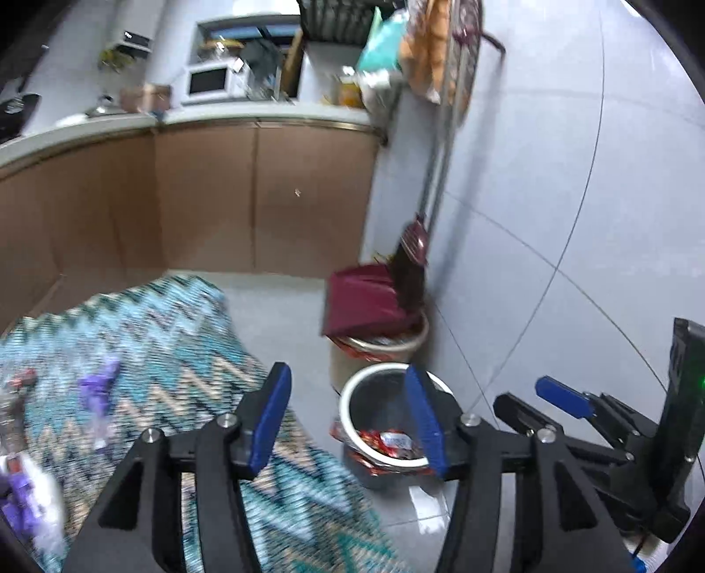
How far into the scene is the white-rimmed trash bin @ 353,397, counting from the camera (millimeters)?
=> 534mm
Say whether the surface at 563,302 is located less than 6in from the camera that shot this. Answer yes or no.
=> no
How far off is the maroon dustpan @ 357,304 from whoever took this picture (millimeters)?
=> 693mm
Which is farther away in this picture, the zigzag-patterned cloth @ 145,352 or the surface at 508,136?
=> the surface at 508,136
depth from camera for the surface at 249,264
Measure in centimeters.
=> 111.9cm
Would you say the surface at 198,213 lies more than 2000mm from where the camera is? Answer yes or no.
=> no
